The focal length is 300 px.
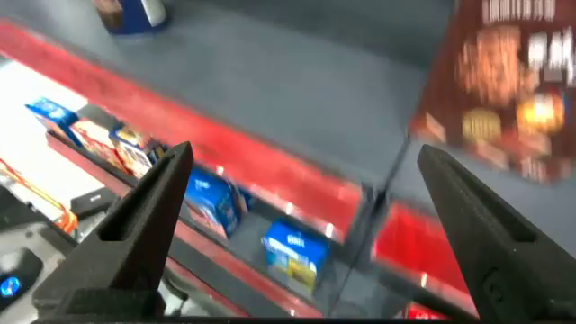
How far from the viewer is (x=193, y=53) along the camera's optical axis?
28.7cm

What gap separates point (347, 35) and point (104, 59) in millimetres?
242

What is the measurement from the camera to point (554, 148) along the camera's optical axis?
0.526 ft

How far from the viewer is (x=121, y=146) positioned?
1.920 ft

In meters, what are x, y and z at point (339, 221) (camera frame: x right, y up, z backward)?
(0.037, -0.041, -0.204)

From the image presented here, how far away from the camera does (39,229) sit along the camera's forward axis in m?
0.35

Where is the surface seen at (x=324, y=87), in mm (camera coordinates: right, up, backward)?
(32, 63, -248)

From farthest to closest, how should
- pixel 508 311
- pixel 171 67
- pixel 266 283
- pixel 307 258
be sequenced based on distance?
pixel 266 283 → pixel 307 258 → pixel 171 67 → pixel 508 311

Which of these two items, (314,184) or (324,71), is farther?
(324,71)

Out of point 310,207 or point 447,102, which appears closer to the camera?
point 447,102

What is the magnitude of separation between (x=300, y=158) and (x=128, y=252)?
14.5cm

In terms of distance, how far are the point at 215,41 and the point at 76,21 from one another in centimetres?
17.9

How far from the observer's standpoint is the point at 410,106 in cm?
23.0

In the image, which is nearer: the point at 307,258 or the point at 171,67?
the point at 171,67

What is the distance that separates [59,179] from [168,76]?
1.45 meters

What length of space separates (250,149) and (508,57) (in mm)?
161

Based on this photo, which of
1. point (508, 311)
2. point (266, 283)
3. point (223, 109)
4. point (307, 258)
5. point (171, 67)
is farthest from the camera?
point (266, 283)

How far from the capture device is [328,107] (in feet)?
0.77

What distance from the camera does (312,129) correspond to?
220 millimetres

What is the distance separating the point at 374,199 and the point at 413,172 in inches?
1.24

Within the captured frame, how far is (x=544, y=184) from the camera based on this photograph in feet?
0.59

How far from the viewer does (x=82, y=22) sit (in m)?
0.33

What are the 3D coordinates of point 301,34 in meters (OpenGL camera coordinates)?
(0.016, 0.131, -0.300)
